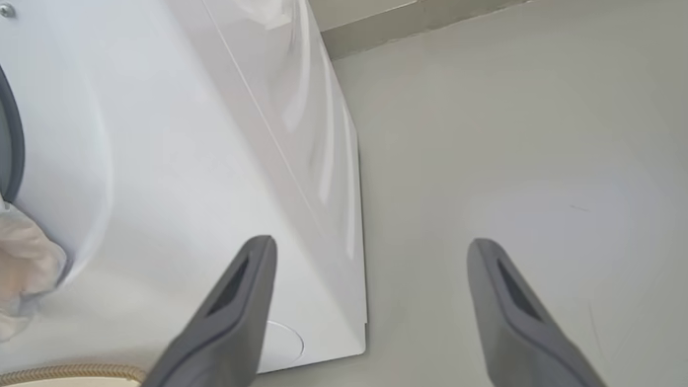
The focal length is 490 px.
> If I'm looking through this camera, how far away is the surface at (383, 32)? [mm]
976 millimeters
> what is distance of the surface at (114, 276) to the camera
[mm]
406 millimeters
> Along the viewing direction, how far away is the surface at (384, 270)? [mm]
588 millimeters
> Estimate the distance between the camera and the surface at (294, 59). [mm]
483 millimeters
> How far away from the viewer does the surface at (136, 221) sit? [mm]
363 millimeters
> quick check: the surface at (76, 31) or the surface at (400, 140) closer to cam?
the surface at (76, 31)
